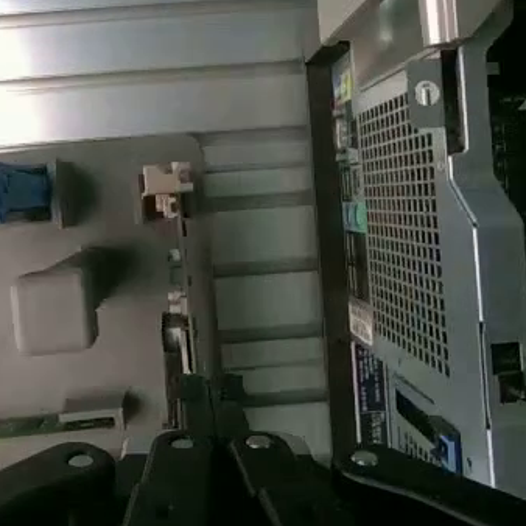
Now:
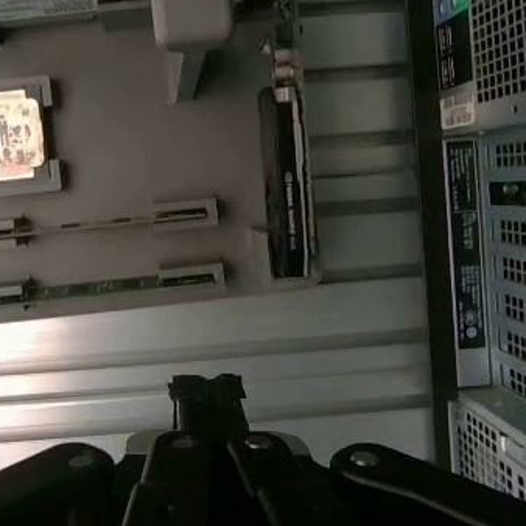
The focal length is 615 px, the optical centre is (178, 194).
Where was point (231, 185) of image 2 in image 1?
[141, 383]
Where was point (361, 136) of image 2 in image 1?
[274, 329]
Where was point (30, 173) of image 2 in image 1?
out of view
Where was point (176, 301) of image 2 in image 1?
hidden
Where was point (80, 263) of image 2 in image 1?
out of view
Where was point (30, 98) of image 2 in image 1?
out of view
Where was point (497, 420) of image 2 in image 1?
out of view
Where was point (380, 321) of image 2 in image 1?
hidden
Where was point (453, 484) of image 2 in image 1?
on the gripper
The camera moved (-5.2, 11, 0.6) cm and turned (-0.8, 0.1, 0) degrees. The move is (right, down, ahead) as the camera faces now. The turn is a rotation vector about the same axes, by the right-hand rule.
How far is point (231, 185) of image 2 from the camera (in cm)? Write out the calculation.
Same point in image 1: (141, 383)
Lens distortion: small
Without the rotation = (141, 383) rotated by (0.8, -0.1, 0) degrees = (140, 374)
Parallax in y = 374 - 185 = 189 px
Pixels from centre = 374 - 194 = 180 px
Depth = (focal length × move down - pixels from centre × move ahead) / parallax = (615 × 11 - 180 × 0.6) / 189 = (6765 - 108) / 189 = 6657 / 189 = 35.2 cm
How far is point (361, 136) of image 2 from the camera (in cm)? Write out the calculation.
Same point in image 1: (274, 329)
Lens distortion: small
Without the rotation = (274, 329) rotated by (0.8, -0.1, 0) degrees = (273, 320)
Parallax in y = 320 - 136 = 184 px
Pixels from centre = 320 - 194 = 126 px
Depth = (focal length × move down - pixels from centre × move ahead) / parallax = (615 × 11 - 126 × 0.6) / 184 = (6765 - 75.6) / 184 = 6689.4 / 184 = 36.4 cm
